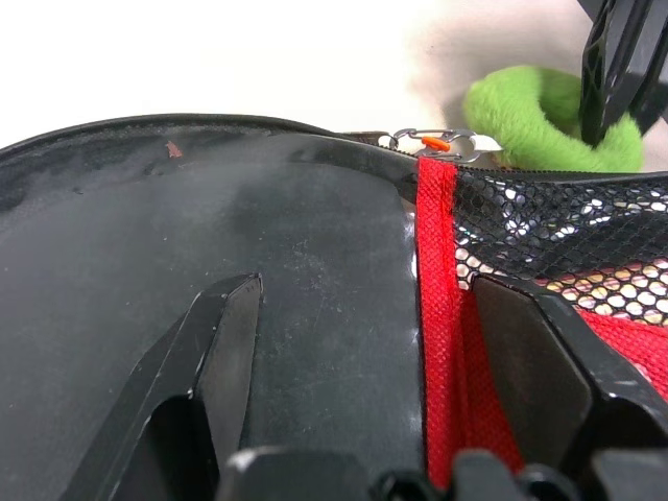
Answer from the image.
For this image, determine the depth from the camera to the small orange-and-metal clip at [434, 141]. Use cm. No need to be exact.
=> 16 cm
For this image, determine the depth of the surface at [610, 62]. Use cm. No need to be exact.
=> 14 cm
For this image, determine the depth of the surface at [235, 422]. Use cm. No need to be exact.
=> 7 cm
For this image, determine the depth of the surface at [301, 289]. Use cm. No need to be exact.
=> 11 cm
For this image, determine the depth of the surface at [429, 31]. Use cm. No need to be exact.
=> 22 cm
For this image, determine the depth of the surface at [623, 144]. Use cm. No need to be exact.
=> 14 cm
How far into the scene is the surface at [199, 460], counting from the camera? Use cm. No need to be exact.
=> 6 cm
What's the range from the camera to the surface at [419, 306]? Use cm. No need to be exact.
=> 11 cm
